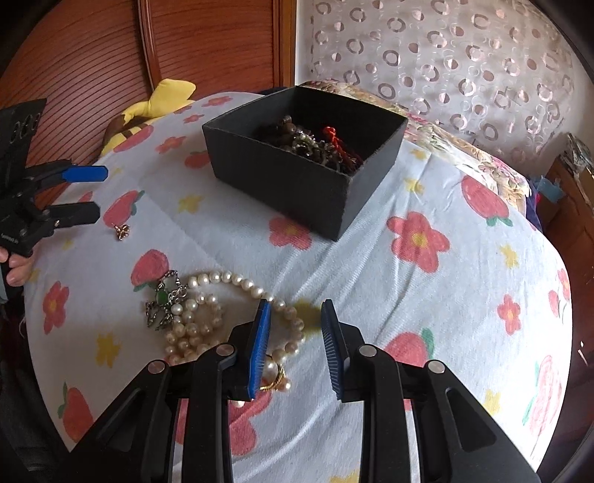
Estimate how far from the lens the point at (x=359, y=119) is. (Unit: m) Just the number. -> 0.19
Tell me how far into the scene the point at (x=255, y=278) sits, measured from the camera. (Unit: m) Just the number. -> 0.14
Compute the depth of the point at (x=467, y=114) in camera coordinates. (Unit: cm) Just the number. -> 117
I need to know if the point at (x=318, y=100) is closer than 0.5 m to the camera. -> yes
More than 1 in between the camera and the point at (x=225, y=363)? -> yes
